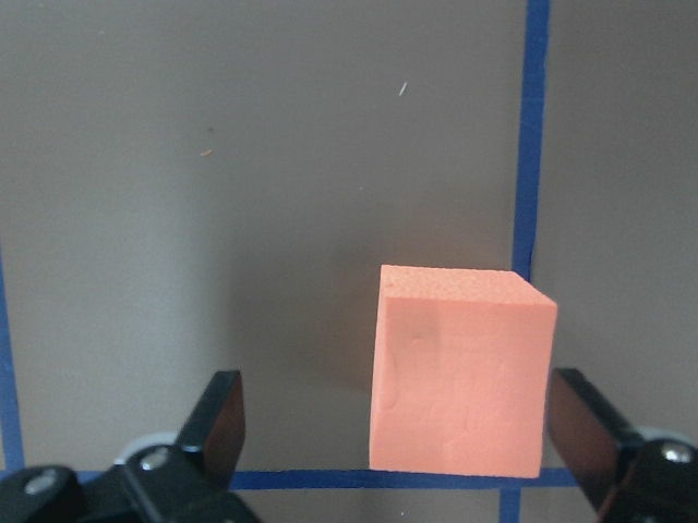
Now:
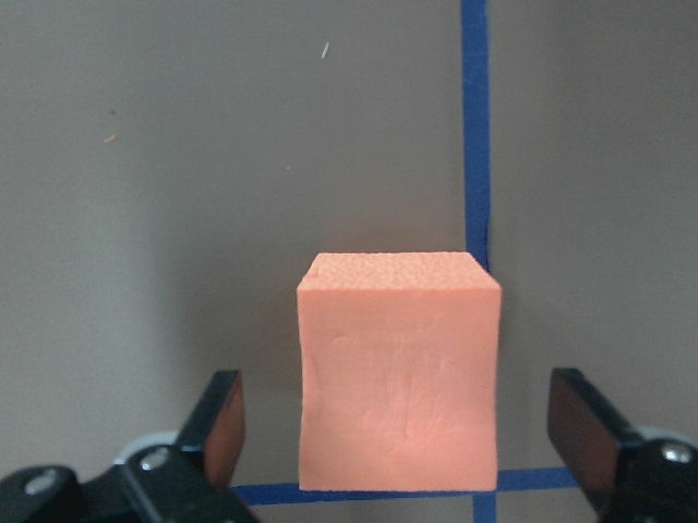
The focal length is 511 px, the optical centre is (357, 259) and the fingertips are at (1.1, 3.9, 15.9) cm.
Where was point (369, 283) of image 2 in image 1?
[443, 294]
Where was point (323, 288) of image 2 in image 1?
[406, 296]
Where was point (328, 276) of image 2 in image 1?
[403, 286]
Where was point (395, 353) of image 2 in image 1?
[463, 356]
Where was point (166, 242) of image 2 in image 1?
[235, 248]
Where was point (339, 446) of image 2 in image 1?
[408, 432]
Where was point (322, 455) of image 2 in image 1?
[392, 439]
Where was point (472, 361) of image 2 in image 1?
[528, 366]
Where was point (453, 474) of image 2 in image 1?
[503, 462]
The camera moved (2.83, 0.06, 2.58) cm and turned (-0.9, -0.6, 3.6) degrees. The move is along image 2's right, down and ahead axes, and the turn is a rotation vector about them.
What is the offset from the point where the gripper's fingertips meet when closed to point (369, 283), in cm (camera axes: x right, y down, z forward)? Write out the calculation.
Same point in image 1: (443, 294)
Lens distortion: small
Corrected for the turn = (443, 294) rotated by (0.9, 0.6, -3.6) degrees = (450, 280)
Disparity in x = 450 - 369 = 81 px
Pixels from centre = 450 - 357 = 93 px
Depth = (focal length * move right - pixels from centre * move ahead) / disparity = (511 * 2.83 - 93 * 2.58) / 81 = (1446.13 - 239.94) / 81 = 1206.19 / 81 = 14.9 cm
Right of the camera = (x - centre x) * depth / focal length = (369 - 357) * 14.9 / 511 = 0.3 cm
Down from the camera = (y - centre y) * depth / focal length = (283 - 259) * 14.9 / 511 = 0.7 cm
From the fingertips = (right, down, depth) - fingertips = (0.3, 0.7, 14.9) - (1.1, 3.9, 15.9) = (-0.8, -3.2, -1.0) cm
Between the fingers? no
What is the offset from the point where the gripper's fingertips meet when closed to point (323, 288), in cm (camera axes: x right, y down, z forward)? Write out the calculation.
Same point in image 1: (406, 296)
Lens distortion: small
Corrected for the turn = (406, 296) rotated by (0.9, 0.6, -3.6) degrees = (413, 285)
Disparity in x = 413 - 323 = 90 px
Pixels from centre = 413 - 357 = 56 px
Depth = (focal length * move right - pixels from centre * move ahead) / disparity = (511 * 2.83 - 56 * 2.58) / 90 = (1446.13 - 144.48) / 90 = 1301.65 / 90 = 14.5 cm
Right of the camera = (x - centre x) * depth / focal length = (323 - 357) * 14.5 / 511 = -1.0 cm
Down from the camera = (y - centre y) * depth / focal length = (288 - 259) * 14.5 / 511 = 0.8 cm
From the fingertips = (right, down, depth) - fingertips = (-1.0, 0.8, 14.5) - (1.1, 3.9, 15.9) = (-2.1, -3.1, -1.4) cm
Between the fingers? no
